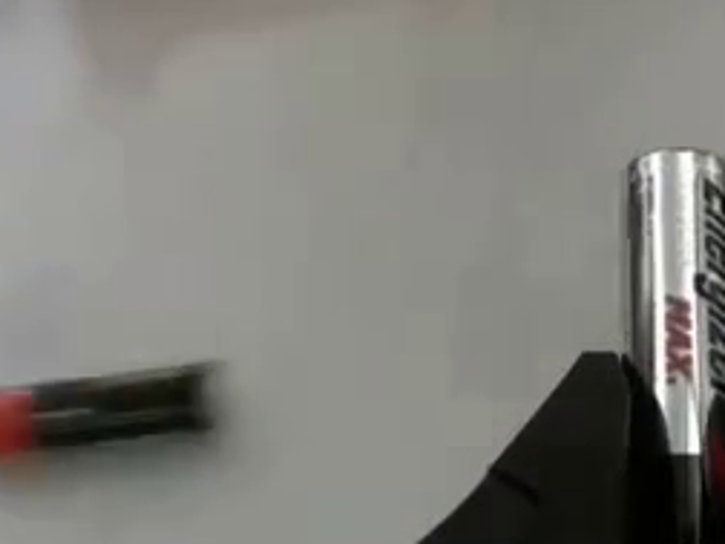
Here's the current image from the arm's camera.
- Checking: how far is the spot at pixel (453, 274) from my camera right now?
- 8.7 in
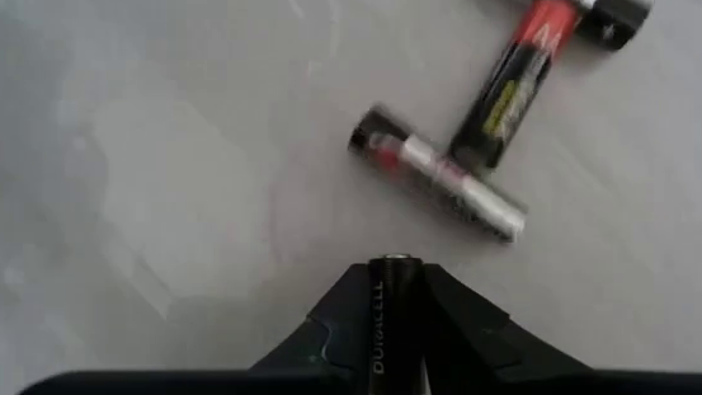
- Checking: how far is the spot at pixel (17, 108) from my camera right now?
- 4.9 in
